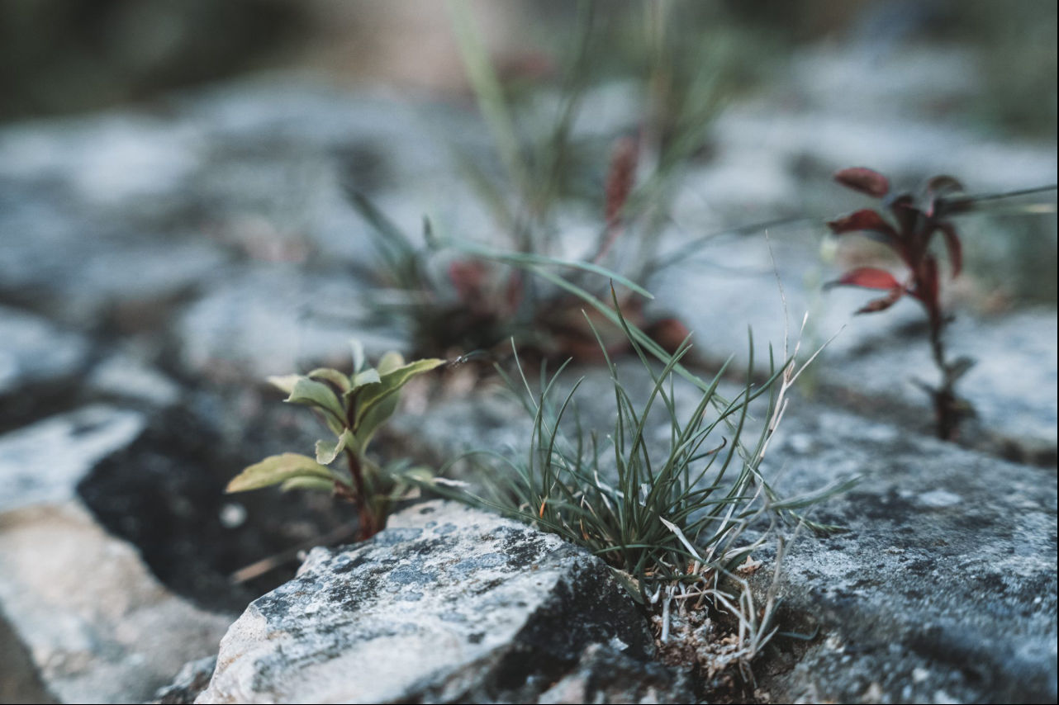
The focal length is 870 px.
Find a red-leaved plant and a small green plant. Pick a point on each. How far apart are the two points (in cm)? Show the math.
Red-leaved plant: pixel (918, 265), depth ≈ 25.2 cm
Small green plant: pixel (349, 441), depth ≈ 23.2 cm
Difference across the image ≈ 16.8 cm
Depth difference = 25.2 − 23.2 = 2.0 cm
Total distance = √(difference across the image² + depth difference²) = √(16.8² + 2.0²) = 16.9 cm
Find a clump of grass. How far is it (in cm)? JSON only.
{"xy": [660, 490], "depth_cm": 21.7}
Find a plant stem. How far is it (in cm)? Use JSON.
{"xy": [946, 383], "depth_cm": 26.8}
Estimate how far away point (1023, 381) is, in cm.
29.8
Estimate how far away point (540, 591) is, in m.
0.198
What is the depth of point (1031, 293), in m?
0.355
